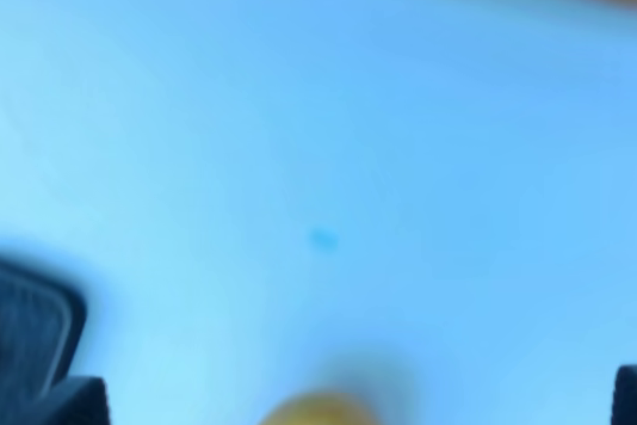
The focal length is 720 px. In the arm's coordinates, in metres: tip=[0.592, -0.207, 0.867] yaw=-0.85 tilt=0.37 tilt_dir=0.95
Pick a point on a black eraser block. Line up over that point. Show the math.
Black eraser block: pixel (20, 321)
Where the gripper would land: (368, 295)
Error right in the picture ~ -0.119 m
Error up in the picture ~ -0.008 m
Picture right, in the arm's axes = (cos(yaw), sin(yaw)) = (cos(-0.85), sin(-0.85)) = (0.660, -0.751)
Picture up, in the arm's axes = (-sin(yaw), cos(yaw)) = (0.751, 0.660)
Move = error right * picture right + error up * picture up = -0.119 * (0.660, -0.751) + (-0.008) * (0.751, 0.660) = (-0.085, 0.084) m
Target = tip + move = (0.592, -0.207) + (-0.085, 0.084) = (0.507, -0.123) m
Distance to move = sqrt((-0.085)**2 + 0.084**2) = 0.120 m
Already lined up (within 0.02 m)? 0.120 >= 0.02, so no
